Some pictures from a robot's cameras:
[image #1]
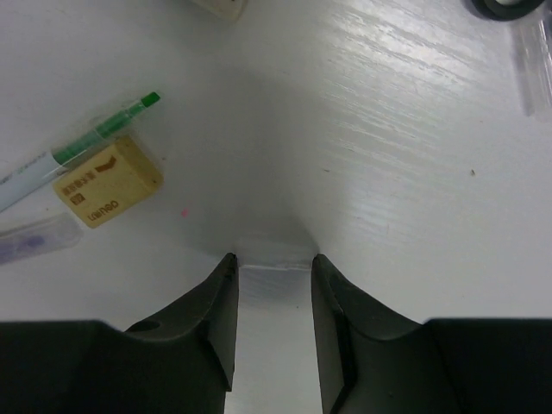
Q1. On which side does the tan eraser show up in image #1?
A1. left

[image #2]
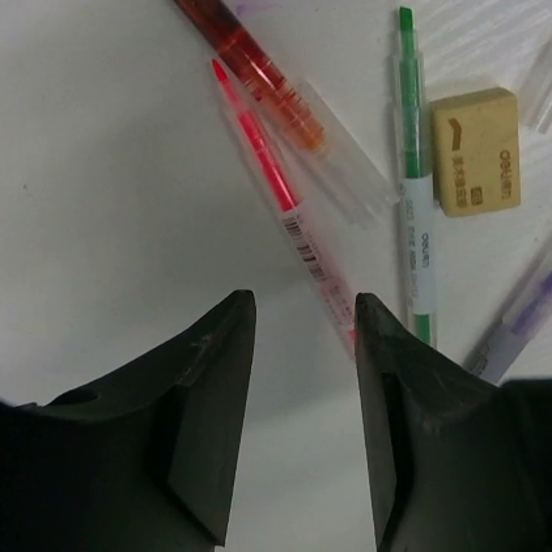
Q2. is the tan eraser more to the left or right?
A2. right

